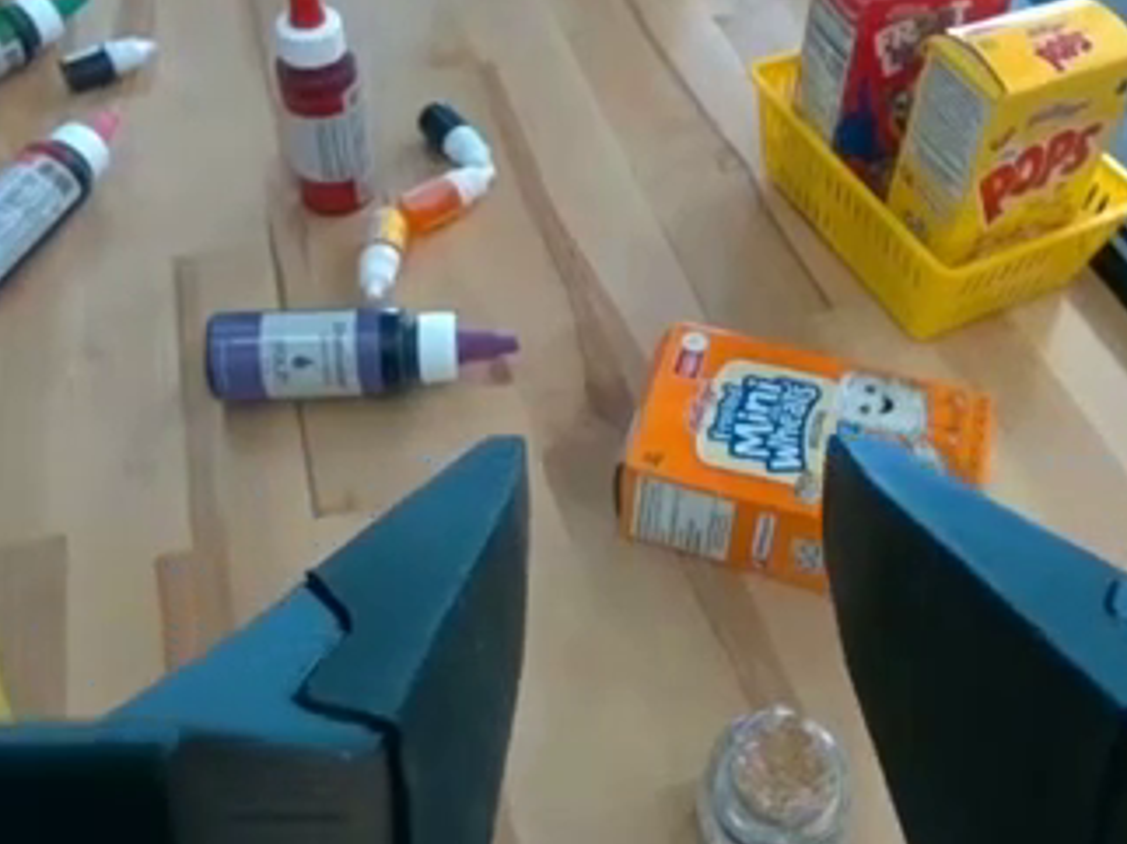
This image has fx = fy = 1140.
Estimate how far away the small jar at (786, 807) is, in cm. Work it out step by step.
True size ≈ 3.8 cm
Edge pixels: (709, 761), (838, 839)
Size in the image = √((838 − 709)² + (839 − 761)²) = 151 px
Depth = focal length × true size / size in the image = 1140 × 3.8 / 151 = 28.7 cm
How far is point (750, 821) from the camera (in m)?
0.302
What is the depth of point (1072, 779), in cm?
6.4
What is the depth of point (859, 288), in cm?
51.0
